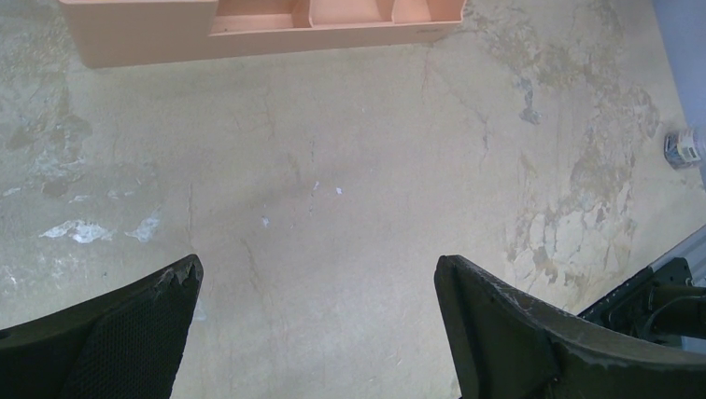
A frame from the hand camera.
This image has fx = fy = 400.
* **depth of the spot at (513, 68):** 473mm
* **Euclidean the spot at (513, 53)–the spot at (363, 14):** 214mm
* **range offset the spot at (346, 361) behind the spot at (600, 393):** 280mm
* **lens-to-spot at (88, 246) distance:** 269mm
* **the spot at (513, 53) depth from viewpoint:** 475mm
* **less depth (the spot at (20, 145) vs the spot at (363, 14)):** the spot at (20, 145)
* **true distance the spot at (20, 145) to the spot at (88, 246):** 78mm
